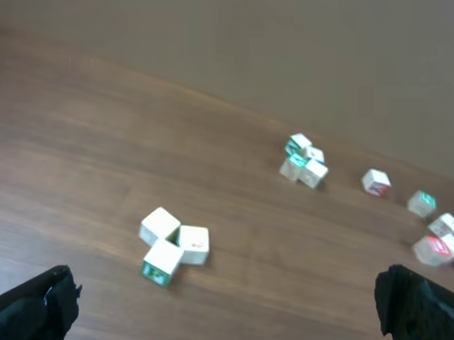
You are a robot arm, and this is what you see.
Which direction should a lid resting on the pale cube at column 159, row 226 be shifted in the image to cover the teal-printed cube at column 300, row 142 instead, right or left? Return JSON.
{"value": "right"}

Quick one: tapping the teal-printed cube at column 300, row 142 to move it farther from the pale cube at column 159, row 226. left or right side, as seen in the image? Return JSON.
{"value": "left"}

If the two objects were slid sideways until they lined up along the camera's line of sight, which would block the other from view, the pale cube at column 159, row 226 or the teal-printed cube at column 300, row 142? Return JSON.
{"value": "the pale cube"}

